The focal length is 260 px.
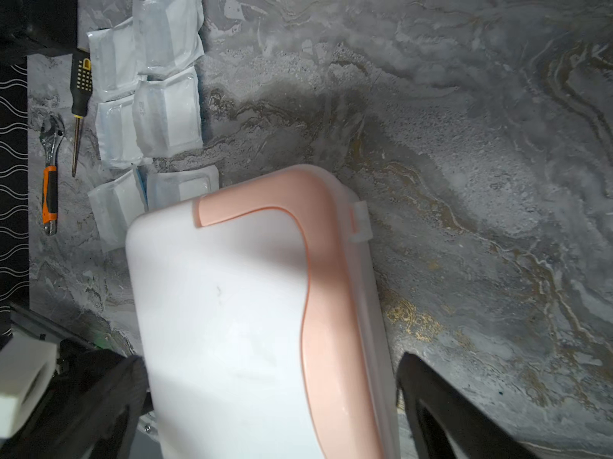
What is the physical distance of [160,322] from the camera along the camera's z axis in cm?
16.3

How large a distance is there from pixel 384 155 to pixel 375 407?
19.9 centimetres

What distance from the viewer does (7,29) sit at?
0.34 meters

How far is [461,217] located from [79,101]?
539 millimetres

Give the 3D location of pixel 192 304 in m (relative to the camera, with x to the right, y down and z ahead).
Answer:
(-0.071, 0.043, 0.153)

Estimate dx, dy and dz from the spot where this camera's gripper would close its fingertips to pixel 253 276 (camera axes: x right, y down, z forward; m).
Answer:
(-0.018, -0.025, 0.043)

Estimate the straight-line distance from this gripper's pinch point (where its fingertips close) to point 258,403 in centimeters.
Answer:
7.0

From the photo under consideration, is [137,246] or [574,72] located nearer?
[137,246]

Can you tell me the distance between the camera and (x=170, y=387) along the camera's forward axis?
0.545 feet

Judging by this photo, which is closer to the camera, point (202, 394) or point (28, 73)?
point (202, 394)

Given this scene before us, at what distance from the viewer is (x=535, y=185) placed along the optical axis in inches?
9.12

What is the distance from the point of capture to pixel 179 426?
16.7 cm

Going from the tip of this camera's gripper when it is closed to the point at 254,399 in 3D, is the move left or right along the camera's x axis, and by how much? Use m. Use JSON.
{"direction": "left", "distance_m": 0.019}

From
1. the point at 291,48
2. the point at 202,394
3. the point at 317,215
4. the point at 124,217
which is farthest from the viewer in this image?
the point at 124,217

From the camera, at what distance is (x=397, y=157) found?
0.26 meters

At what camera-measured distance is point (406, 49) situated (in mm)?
249

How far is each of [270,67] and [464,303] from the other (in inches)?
11.68

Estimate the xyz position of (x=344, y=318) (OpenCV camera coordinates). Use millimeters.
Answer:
(18, 41, 130)

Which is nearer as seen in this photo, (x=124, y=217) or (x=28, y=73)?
(x=124, y=217)

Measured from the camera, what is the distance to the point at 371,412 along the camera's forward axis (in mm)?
134

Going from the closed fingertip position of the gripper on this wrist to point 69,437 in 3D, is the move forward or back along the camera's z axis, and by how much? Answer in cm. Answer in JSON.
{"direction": "back", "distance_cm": 3.9}

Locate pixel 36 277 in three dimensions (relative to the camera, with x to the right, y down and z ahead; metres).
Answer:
(-0.539, 0.090, 0.451)

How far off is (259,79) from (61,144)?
392 millimetres

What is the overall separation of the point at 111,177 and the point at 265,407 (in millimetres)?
401

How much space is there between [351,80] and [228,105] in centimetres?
14.6

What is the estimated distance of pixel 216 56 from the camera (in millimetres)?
302

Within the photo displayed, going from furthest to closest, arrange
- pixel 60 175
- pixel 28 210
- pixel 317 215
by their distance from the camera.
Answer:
pixel 28 210 > pixel 60 175 > pixel 317 215
